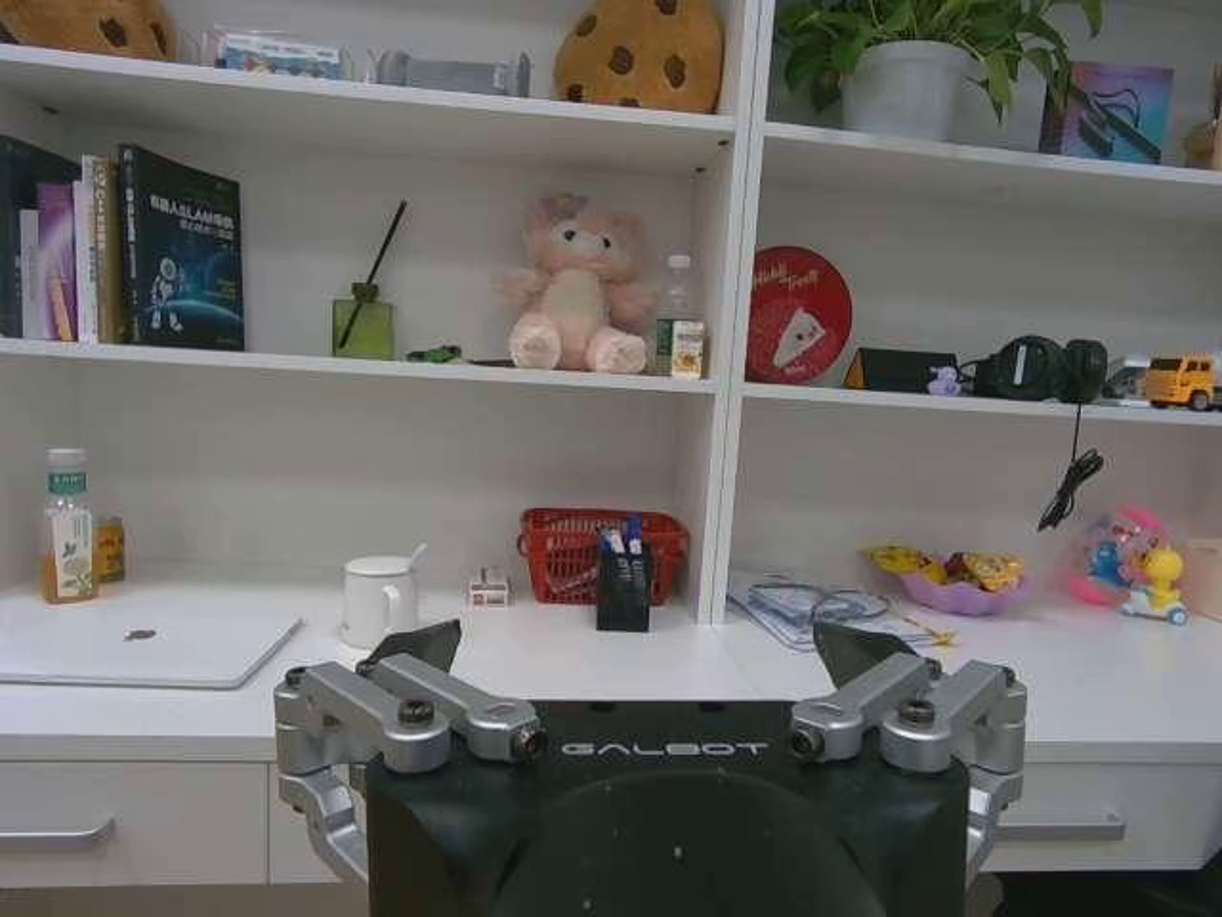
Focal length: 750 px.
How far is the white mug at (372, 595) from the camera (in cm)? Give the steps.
Actual size ≈ 8.6 cm
Opposite edges: (344, 594), (416, 599)
Size in pixels = √((416 - 344)² + (599 - 594)²) = 72 px
Depth = focal length × actual size / size in pixels = 750 × 8.6 / 72 = 89.6 cm
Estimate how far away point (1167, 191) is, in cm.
111.8
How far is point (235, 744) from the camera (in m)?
0.673
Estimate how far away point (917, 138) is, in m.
1.033
